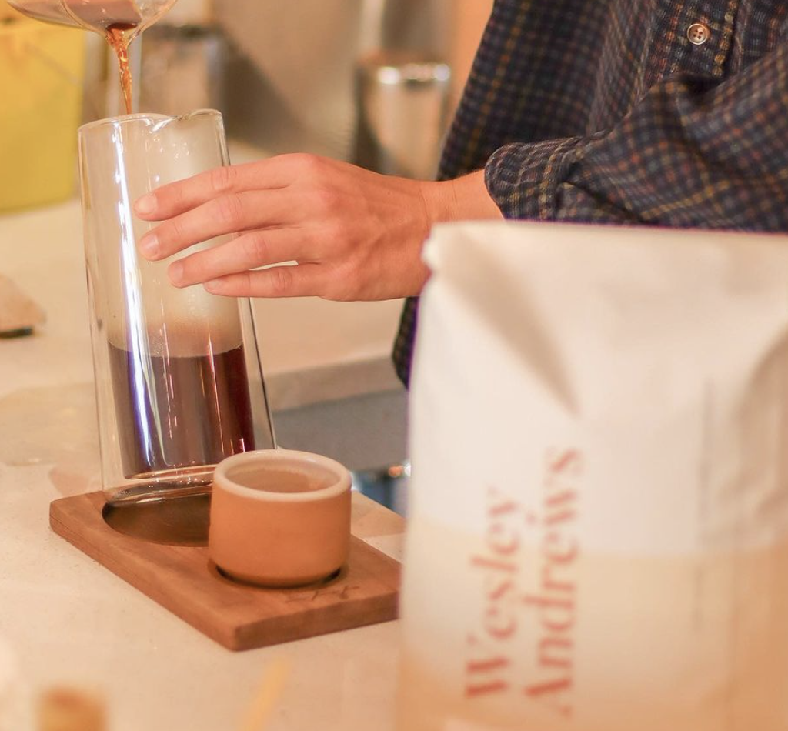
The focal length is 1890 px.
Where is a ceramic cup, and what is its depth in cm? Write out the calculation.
Position in the image: (279, 517)
Opposite edges: (211, 526), (350, 507)
Apparent size = sqrt((350 - 211)^2 + (526 - 507)^2) = 140 px
Physical size: about 6.7 cm
Depth = focal length * physical size / apparent size = 1890 * 6.7 / 140 = 90.5 cm
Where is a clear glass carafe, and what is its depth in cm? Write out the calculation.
Position in the image: (161, 325)
Opposite edges: (133, 117), (184, 492)
Apparent size = sqrt((184 - 133)^2 + (492 - 117)^2) = 378 px
Physical size: about 19.9 cm
Depth = focal length * physical size / apparent size = 1890 * 19.9 / 378 = 99.5 cm
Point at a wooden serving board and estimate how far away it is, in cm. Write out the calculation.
Position in the image: (229, 596)
Opposite edges: (52, 528), (395, 618)
Apparent size = sqrt((395 - 52)^2 + (618 - 528)^2) = 355 px
Physical size: about 17.2 cm
Depth = focal length * physical size / apparent size = 1890 * 17.2 / 355 = 91.6 cm
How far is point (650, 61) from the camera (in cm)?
111.8
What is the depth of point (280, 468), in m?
0.942
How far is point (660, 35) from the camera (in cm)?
110.8
